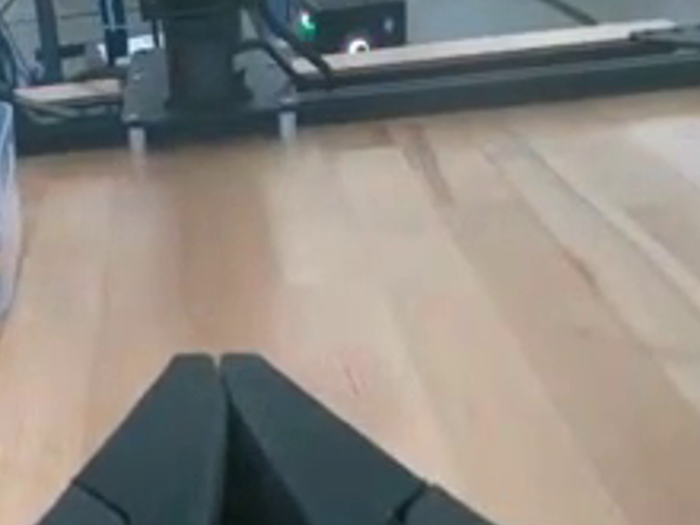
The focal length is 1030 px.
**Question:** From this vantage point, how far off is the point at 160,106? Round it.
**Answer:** Approx. 29 inches.

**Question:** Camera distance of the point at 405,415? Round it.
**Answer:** Approx. 17 inches.

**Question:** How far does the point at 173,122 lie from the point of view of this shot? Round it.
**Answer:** Approx. 28 inches.

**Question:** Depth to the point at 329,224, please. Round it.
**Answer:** Approx. 24 inches.

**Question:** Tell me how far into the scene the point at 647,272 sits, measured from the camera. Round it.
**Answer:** Approx. 21 inches.

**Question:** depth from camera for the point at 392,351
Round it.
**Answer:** Approx. 19 inches.

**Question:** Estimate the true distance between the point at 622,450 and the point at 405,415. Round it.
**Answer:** Approx. 3 inches.

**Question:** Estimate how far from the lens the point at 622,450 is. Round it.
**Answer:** Approx. 16 inches.

